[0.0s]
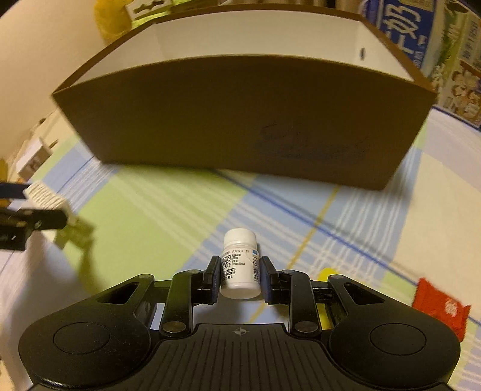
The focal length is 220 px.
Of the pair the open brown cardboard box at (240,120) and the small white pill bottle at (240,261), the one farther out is the open brown cardboard box.
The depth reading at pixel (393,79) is 3.7in.
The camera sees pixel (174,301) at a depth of 2.8in.
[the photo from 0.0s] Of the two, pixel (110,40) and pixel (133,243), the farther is pixel (110,40).
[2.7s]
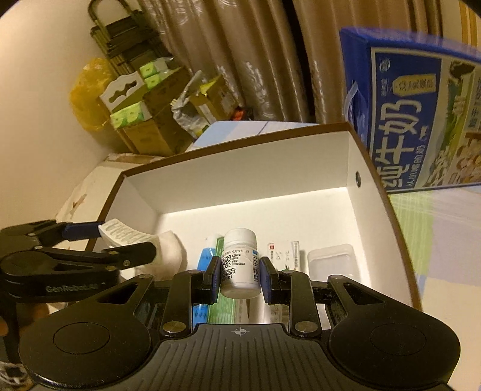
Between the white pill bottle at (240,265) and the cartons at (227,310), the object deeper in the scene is the cartons.
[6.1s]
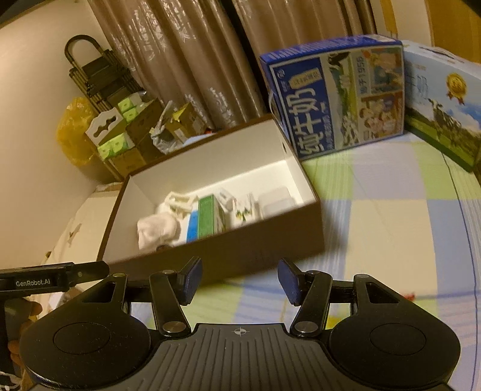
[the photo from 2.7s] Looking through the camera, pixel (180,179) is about 12.8in away.
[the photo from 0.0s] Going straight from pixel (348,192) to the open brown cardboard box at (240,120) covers 4.5in.
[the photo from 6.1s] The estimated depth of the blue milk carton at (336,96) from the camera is 13.7in.
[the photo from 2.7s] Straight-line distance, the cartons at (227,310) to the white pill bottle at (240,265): 4.1in.
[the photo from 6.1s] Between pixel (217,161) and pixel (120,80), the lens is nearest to pixel (217,161).
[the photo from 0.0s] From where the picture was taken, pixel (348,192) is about 7.4in away.
